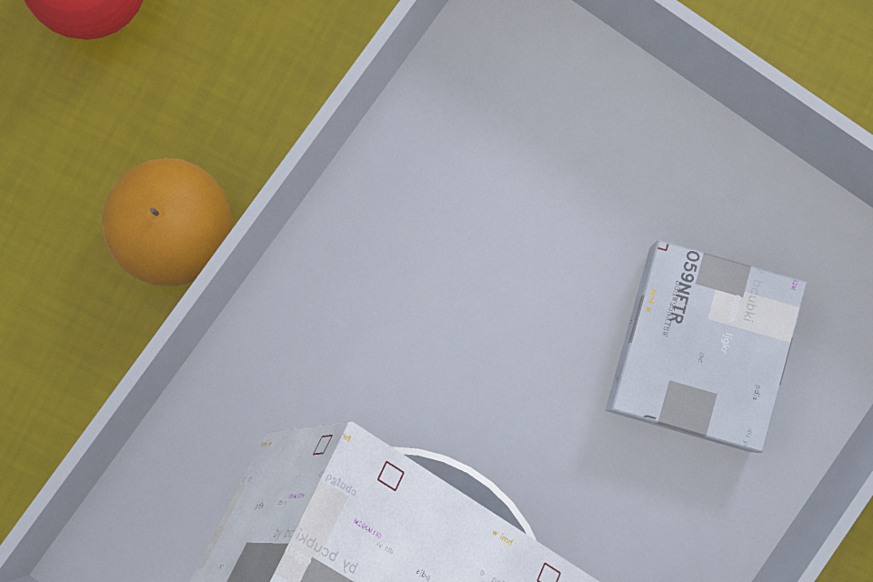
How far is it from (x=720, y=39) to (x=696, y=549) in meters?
0.245

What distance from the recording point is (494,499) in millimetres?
690

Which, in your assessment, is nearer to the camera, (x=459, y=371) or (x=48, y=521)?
(x=48, y=521)

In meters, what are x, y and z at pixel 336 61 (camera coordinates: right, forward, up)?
(-0.050, 0.747, 0.116)

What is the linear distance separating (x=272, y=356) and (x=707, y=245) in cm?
22.3

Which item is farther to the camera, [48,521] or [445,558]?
[48,521]

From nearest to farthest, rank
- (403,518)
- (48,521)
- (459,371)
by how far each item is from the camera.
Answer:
(403,518) → (48,521) → (459,371)

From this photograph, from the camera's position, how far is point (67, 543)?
719 millimetres

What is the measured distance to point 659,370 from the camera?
2.296 feet

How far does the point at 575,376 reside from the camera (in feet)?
2.388

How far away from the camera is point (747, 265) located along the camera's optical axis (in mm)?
705

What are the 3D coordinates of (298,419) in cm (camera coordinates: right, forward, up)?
(-6.8, 72.6, -6.3)

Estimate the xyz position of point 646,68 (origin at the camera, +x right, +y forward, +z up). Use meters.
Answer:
(0.106, 0.743, 0.112)

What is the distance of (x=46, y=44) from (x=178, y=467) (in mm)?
225

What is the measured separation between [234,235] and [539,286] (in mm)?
160

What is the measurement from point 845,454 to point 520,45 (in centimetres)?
25.7

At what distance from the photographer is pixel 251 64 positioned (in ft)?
2.449

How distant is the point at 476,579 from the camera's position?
574 millimetres

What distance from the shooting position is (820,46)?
0.748 metres

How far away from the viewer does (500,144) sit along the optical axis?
2.426ft

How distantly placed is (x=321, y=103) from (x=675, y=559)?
286 millimetres

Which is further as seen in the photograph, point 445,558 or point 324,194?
point 324,194

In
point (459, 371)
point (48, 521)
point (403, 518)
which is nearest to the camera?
point (403, 518)
